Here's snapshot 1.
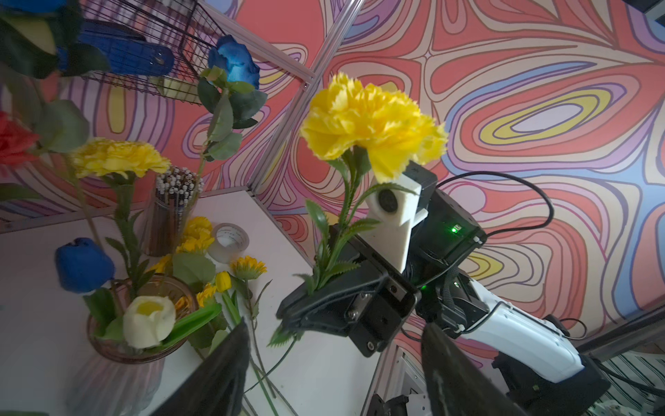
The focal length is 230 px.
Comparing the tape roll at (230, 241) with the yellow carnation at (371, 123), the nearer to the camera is the yellow carnation.
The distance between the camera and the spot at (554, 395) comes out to 33 cm.
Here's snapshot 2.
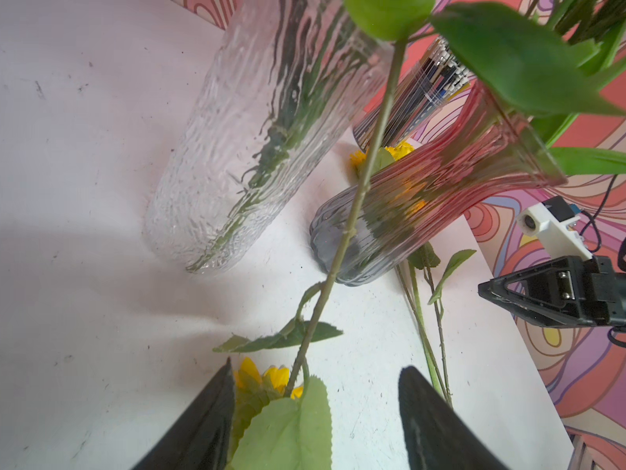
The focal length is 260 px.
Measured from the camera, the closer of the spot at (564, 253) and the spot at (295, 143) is the spot at (295, 143).
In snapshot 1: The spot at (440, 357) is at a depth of 8 cm.
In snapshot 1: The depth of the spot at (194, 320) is 27 cm.
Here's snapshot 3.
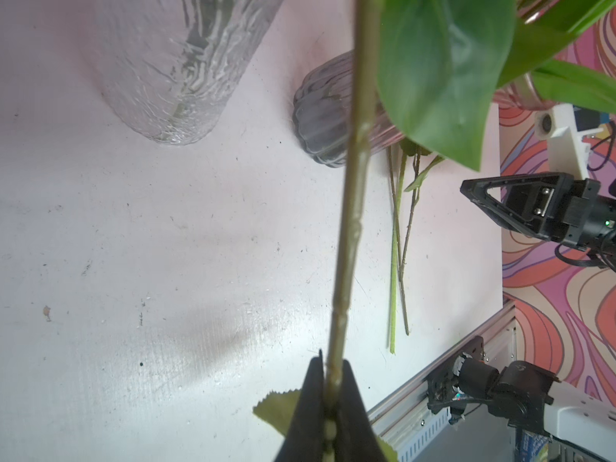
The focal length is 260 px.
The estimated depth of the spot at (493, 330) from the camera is 58 cm.
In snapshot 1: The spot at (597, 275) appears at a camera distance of 55 cm.
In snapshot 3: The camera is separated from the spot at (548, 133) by 27 cm.
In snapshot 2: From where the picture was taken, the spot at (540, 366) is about 61 cm away.
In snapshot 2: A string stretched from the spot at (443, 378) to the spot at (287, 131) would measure 37 cm.
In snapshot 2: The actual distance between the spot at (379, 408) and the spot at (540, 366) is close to 59 cm.
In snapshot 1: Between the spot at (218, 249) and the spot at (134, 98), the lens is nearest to the spot at (134, 98).
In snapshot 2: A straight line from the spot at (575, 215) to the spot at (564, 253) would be 5 cm long.
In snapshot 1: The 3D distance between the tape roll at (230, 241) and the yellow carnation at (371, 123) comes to 66 cm.
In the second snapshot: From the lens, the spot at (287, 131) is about 12 cm away.
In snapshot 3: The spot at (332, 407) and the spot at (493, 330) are 69 cm apart.
